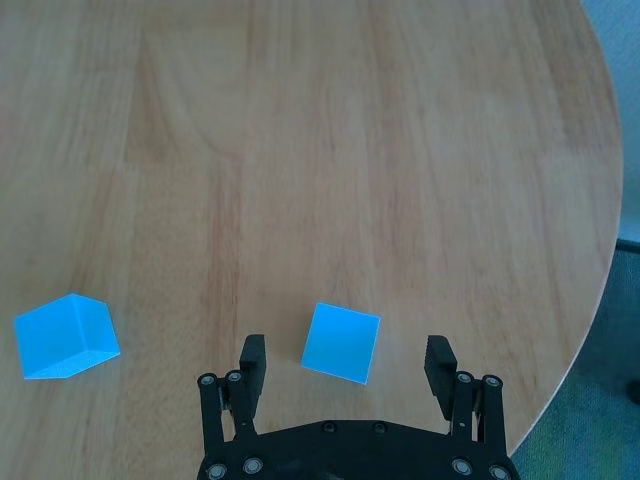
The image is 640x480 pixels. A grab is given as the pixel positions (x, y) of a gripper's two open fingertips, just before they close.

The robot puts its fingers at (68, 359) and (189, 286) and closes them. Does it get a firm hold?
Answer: No

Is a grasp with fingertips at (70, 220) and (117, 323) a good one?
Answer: No

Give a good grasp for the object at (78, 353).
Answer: [[13, 362], [145, 312]]

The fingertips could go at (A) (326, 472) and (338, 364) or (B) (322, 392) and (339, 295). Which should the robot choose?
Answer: B

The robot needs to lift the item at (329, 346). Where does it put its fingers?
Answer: [[289, 331], [392, 357]]

